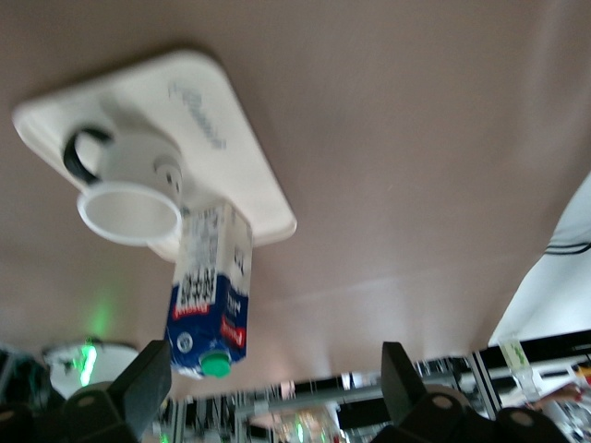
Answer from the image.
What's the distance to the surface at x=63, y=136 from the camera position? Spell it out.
three hundred seventy millimetres
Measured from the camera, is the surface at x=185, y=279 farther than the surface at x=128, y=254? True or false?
false
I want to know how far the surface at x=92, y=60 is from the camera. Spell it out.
three hundred twelve millimetres
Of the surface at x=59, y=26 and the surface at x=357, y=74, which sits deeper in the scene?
the surface at x=357, y=74
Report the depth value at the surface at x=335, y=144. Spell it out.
four hundred twenty-two millimetres
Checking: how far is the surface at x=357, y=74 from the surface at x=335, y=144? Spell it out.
ninety millimetres
